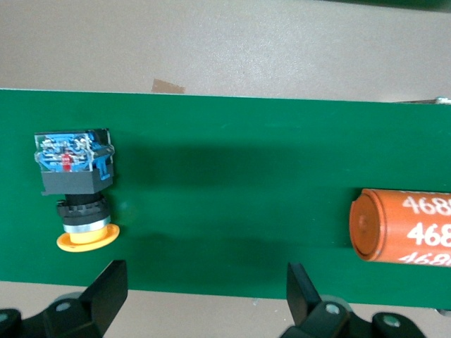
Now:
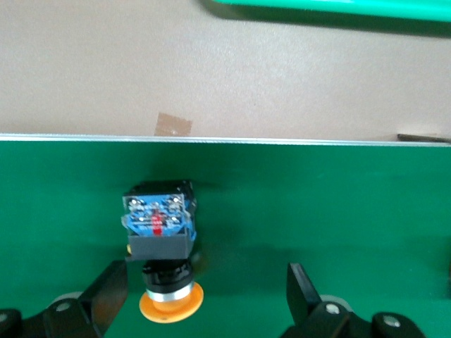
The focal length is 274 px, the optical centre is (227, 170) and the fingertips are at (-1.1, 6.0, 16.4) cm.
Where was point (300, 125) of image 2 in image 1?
[286, 93]
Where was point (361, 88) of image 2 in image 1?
[344, 58]
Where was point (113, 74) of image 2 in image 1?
[111, 41]
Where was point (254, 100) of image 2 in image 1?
[242, 68]
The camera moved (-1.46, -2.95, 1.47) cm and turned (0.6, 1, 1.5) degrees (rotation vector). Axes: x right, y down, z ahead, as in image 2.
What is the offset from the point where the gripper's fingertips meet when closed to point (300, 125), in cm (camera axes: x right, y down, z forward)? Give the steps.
In image 1: (286, 93)
Lens distortion: small
With the camera's turn undone = (286, 93) rotated by (-0.6, -1, -1.5) degrees = (279, 95)
Parallax in y = 95 − 125 = -30 px
Pixels from centre = 95 − 170 = -75 px
Depth = (focal length × move down − pixels from centre × move ahead) ÷ parallax = (274 × (-2.95) − (-75) × 1.47) ÷ (-30) = (-808.3 − (-110.25)) ÷ (-30) = -698.05 ÷ (-30) = 23.3 cm
Right of the camera = (x − centre x) × depth ÷ focal length = (300 − 227) × 23.3 ÷ 274 = 6.2 cm
Down from the camera = (y − centre y) × depth ÷ focal length = (125 − 170) × 23.3 ÷ 274 = -3.8 cm
Offset = (right, down, depth) − fingertips = (6.2, -3.8, 23.3) − (-1.1, 6.0, 16.4) = (7.3, -9.8, 6.9) cm
Between the fingers? no
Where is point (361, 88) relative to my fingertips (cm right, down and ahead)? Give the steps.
In image 1: (344, 58)
Lens distortion: small
With the camera's turn undone = (344, 58) rotated by (-0.6, -1, -1.5) degrees = (335, 59)
Parallax in y = 59 − 88 = -29 px
Pixels from centre = 59 − 170 = -111 px
Depth = (focal length × move down − pixels from centre × move ahead) ÷ parallax = (274 × (-2.95) − (-111) × 1.47) ÷ (-29) = (-808.3 − (-163.17)) ÷ (-29) = -645.13 ÷ (-29) = 22.2 cm
Right of the camera ≈ 11.0 cm
Down from the camera ≈ -6.7 cm
Offset = (right, down, depth) − fingertips = (11.0, -6.7, 22.2) − (-1.1, 6.0, 16.4) = (12.1, -12.7, 5.8) cm
Between the fingers? no
